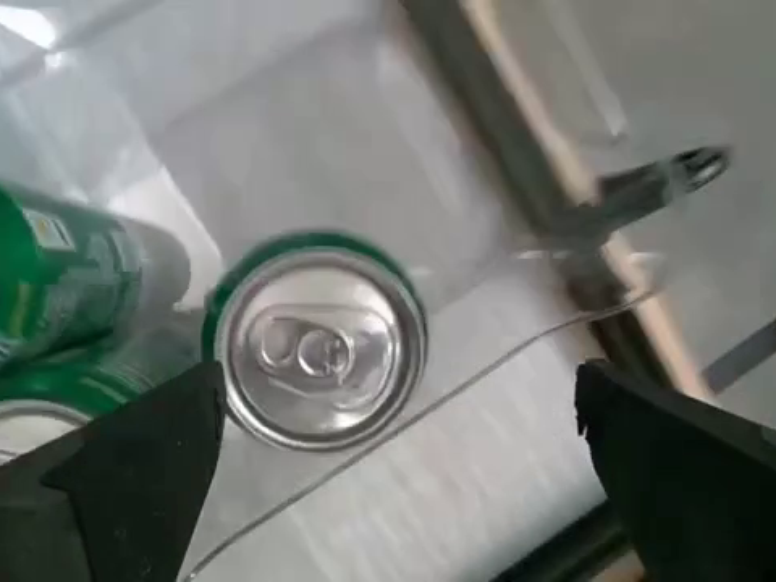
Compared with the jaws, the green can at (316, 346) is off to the left.
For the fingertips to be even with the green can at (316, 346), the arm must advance 0.028 m.
